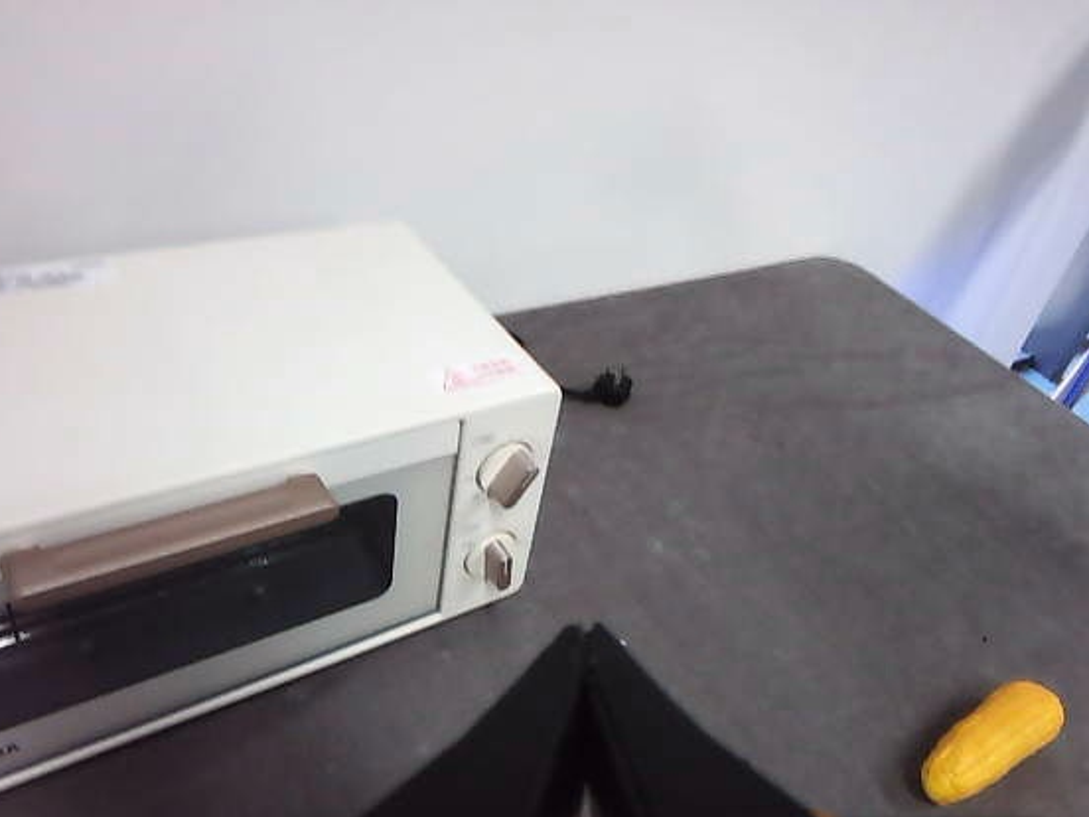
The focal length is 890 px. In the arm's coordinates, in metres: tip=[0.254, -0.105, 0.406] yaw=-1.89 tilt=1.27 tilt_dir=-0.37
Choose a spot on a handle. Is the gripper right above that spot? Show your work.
Handle: at (44, 573)
Spot straight below the gripper: below the image
Gap right in the image ≈ -0.192 m
Gap up in the image ≈ 0.185 m
Image right, in the arm's axes = (cos(yaw), sin(yaw)) = (cos(-1.89), sin(-1.89)) = (-0.314, -0.949)
Image up, in the arm's axes = (-sin(yaw), cos(yaw)) = (0.949, -0.314)
Move = gap right · image right + gap up · image up = -0.192 · (-0.314, -0.949) + 0.185 · (0.949, -0.314) = (0.236, 0.124) m
New position = tip + move = (0.254, -0.105) + (0.236, 0.124) = (0.490, 0.019) m
Length of the move = √(0.236² + 0.124²) = 0.267 m
Lined up (within 0.02 m)? 0.267 ≥ 0.02, so no
